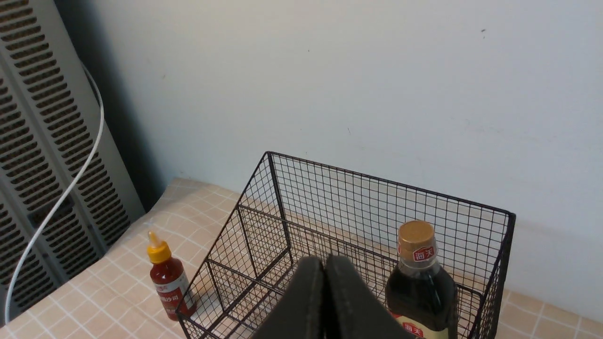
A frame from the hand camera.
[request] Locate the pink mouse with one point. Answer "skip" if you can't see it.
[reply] skip
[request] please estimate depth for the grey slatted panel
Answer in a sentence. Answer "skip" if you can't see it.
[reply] That's 862 mm.
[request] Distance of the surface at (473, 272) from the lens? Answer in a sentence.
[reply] The camera is 659 mm from the surface at (473, 272).
